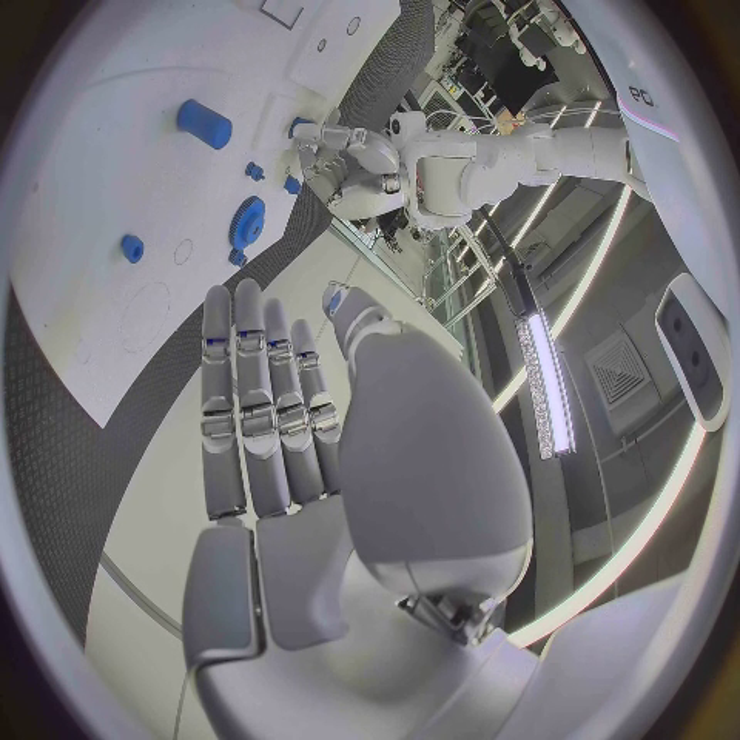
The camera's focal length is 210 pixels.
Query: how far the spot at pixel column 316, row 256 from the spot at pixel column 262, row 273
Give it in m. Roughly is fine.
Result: around 0.84 metres
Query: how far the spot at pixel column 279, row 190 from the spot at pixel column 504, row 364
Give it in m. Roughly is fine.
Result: around 2.75 metres
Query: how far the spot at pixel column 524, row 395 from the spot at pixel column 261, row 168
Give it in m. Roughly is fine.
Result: around 2.77 metres
